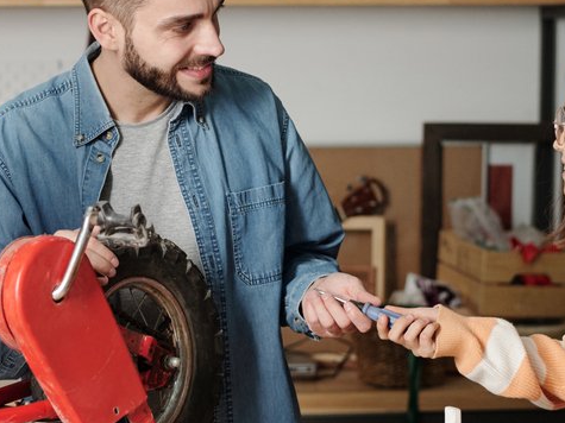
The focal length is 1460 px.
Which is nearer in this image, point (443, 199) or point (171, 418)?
point (171, 418)

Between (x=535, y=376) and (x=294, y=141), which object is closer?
(x=535, y=376)

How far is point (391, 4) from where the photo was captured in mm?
3725

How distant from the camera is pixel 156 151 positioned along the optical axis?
2103 mm

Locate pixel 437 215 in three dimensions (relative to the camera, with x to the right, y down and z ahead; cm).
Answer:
(41, 1, 395)

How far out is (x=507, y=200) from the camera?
159 inches

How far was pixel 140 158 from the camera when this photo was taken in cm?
210

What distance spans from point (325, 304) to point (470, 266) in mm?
1827

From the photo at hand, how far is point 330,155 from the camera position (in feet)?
13.0

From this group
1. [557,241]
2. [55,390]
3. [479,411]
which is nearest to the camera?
[55,390]

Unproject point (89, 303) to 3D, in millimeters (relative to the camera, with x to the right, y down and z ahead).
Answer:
(-216, 103, 1629)

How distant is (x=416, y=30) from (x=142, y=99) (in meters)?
2.06

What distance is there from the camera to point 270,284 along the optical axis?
213 cm

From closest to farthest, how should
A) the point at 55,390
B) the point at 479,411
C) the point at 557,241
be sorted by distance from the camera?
the point at 55,390 → the point at 557,241 → the point at 479,411

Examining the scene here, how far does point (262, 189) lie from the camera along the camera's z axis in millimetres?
2136

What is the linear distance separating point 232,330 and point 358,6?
1938mm

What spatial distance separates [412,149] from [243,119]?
189 cm

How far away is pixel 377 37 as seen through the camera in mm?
4008

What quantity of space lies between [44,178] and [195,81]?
0.85 ft

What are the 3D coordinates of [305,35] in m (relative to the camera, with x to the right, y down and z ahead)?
(0.06, -0.48, 3.97)

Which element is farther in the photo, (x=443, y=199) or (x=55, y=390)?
(x=443, y=199)

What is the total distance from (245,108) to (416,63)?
192 centimetres

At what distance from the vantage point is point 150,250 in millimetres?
1772
